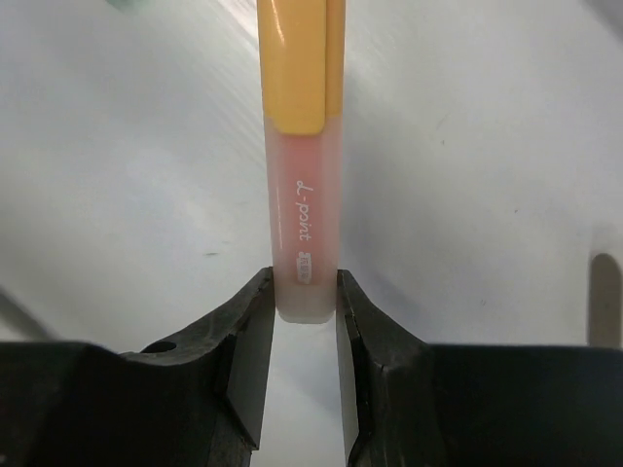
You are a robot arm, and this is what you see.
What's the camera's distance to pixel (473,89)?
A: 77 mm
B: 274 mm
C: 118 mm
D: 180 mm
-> D
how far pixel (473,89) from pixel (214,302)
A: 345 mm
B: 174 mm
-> B
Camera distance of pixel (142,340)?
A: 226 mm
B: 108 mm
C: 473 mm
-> A
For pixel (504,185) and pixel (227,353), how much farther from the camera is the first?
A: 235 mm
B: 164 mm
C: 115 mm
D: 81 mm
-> C
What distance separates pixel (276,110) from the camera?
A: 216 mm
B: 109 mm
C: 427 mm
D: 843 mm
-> B
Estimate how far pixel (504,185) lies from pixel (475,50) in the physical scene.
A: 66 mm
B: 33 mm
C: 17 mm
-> A
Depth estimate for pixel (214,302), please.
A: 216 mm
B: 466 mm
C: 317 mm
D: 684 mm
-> A
